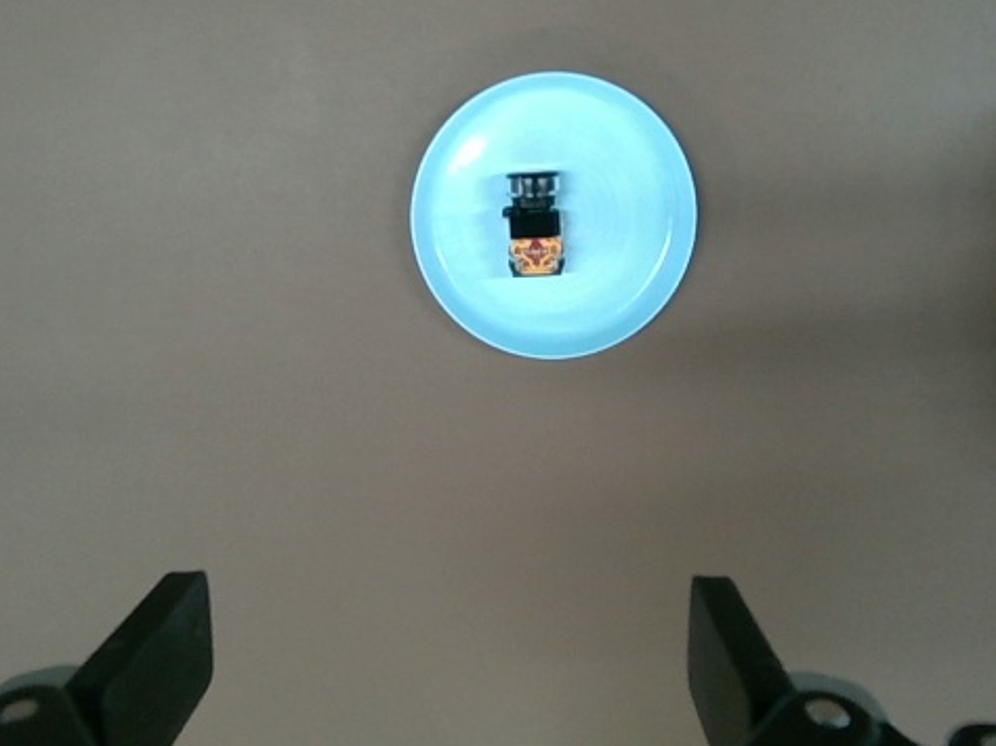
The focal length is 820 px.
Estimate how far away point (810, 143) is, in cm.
53.4
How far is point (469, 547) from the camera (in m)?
0.59
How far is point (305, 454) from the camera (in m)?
0.59
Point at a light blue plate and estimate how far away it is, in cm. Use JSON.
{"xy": [581, 127], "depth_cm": 53.0}
